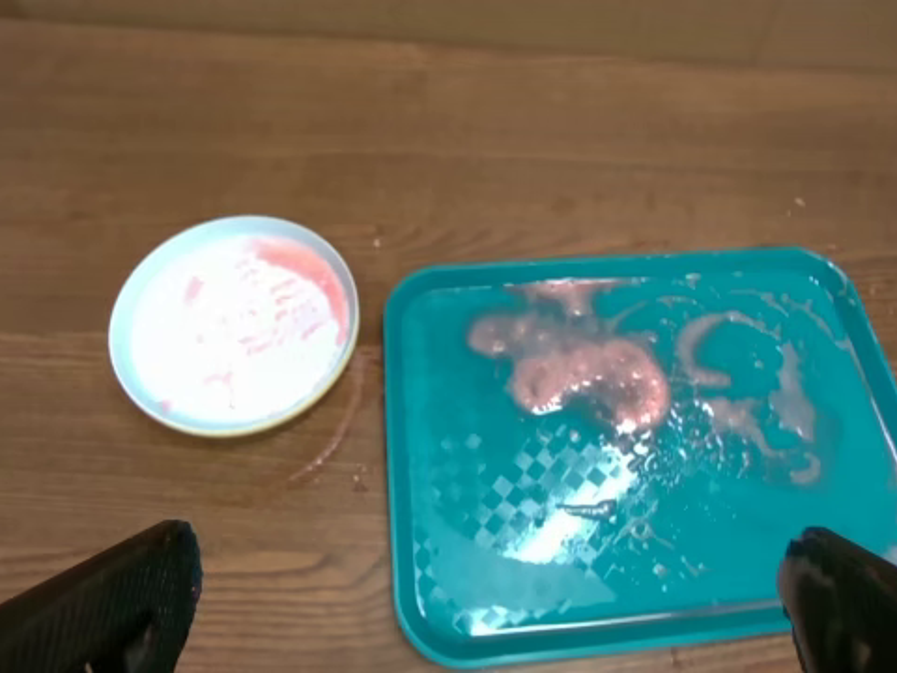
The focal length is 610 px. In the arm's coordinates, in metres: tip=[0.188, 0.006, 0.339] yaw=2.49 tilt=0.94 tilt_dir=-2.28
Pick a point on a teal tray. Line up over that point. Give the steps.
Teal tray: pixel (589, 539)
Going straight down, the gripper lands at: (447, 628)
Gap right in the image ≈ 0.099 m
Gap up in the image ≈ 0.059 m
Image right, in the arm's axes = (cos(yaw), sin(yaw)) = (cos(2.49), sin(2.49)) = (-0.795, 0.606)
Image up, in the arm's axes = (-sin(yaw), cos(yaw)) = (-0.606, -0.795)
Move = gap right × image right + gap up × image up = 0.099 × (-0.795, 0.606) + 0.059 × (-0.606, -0.795) = (-0.114, 0.013) m
New position = tip + move = (0.188, 0.006) + (-0.114, 0.013) = (0.074, 0.019) m
Length of the move = √((-0.114)² + 0.013²) = 0.115 m
Lined up to begin with (within 0.02 m)? 0.115 ≥ 0.02, so no
